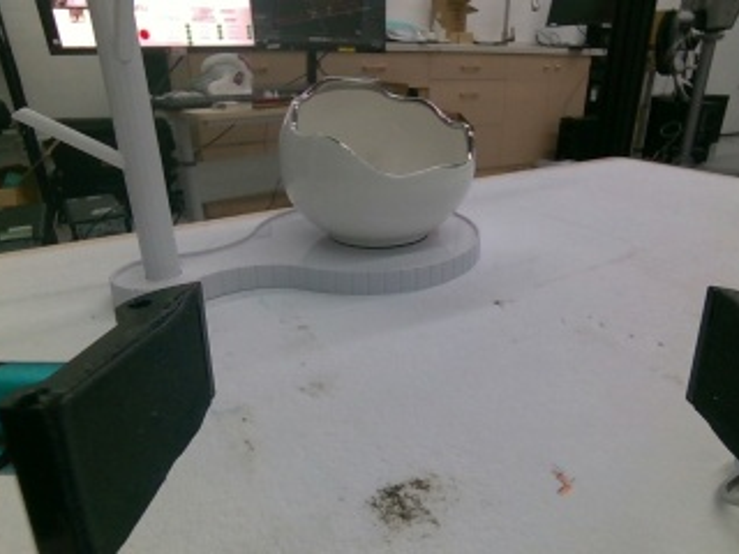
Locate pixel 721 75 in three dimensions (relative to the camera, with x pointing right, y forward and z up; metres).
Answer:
(2.721, 3.678, 1.563)

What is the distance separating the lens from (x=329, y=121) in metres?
0.371

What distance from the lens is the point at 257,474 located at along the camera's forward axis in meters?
0.168

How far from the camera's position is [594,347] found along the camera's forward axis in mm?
248

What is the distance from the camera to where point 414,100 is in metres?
0.384

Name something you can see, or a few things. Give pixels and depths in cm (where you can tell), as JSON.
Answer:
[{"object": "bowl", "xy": [379, 162]}, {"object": "post", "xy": [132, 139], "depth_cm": 27.2}]

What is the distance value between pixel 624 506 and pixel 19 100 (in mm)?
2632

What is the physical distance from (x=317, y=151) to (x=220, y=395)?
159 millimetres

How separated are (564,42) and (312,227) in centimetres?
333.7

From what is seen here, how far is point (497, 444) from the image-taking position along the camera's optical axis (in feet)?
0.599

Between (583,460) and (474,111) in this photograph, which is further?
(474,111)

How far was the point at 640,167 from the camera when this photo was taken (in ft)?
2.423

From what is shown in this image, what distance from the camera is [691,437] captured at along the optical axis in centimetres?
18.5

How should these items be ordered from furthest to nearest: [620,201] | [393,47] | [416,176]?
[393,47], [620,201], [416,176]

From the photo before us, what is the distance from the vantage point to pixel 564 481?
0.165 meters

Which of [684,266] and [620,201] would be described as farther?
[620,201]

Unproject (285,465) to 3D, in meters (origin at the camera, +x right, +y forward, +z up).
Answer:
(-0.029, 0.172, -0.064)

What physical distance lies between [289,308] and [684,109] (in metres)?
4.085
